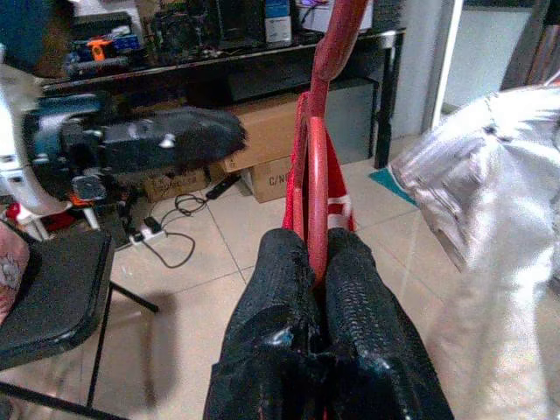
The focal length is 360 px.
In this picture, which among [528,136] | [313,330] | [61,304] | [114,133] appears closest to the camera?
[313,330]

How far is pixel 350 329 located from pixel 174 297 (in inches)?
47.85

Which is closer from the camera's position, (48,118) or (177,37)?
(48,118)

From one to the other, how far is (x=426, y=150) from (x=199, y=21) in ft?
3.639

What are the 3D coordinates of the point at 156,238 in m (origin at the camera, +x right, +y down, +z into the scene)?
(-0.525, 0.136, 1.474)

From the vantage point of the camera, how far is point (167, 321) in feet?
3.617

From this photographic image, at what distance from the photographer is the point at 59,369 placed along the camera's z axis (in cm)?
102.1

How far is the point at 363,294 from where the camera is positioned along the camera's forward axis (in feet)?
0.219

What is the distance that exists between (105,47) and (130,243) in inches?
29.33

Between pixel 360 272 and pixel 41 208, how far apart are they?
0.600 ft

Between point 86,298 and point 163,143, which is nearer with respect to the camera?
point 163,143

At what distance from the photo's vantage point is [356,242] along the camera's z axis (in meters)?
0.085

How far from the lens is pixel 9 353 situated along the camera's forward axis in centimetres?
66.6

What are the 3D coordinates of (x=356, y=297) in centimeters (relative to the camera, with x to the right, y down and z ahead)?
(1.4, 1.7, 6.6)

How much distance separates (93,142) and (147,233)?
1401 mm

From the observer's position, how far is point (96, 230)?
96.2 cm

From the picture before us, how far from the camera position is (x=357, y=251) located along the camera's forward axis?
8.1 cm

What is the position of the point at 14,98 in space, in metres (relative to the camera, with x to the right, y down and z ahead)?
(-0.131, -0.052, 0.172)

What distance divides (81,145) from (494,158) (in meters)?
0.375

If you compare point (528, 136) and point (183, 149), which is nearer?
point (183, 149)

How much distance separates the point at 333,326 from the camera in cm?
6.4

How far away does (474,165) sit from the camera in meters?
0.381

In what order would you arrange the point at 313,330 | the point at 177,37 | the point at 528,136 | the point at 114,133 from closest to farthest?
the point at 313,330, the point at 114,133, the point at 528,136, the point at 177,37
